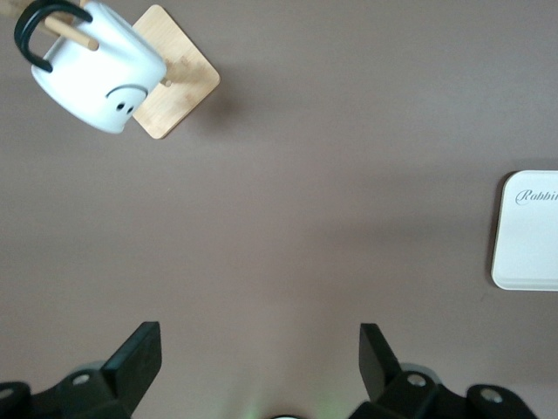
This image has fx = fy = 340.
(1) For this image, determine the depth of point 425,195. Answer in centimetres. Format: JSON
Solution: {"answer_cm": 60.5}
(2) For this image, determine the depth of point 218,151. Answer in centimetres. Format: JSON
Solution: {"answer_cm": 60.4}
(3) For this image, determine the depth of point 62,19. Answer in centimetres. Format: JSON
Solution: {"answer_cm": 27.7}
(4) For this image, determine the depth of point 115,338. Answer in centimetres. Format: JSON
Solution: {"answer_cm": 68.6}
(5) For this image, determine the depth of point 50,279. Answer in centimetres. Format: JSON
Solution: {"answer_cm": 66.6}
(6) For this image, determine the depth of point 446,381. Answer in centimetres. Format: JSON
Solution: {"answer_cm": 67.6}
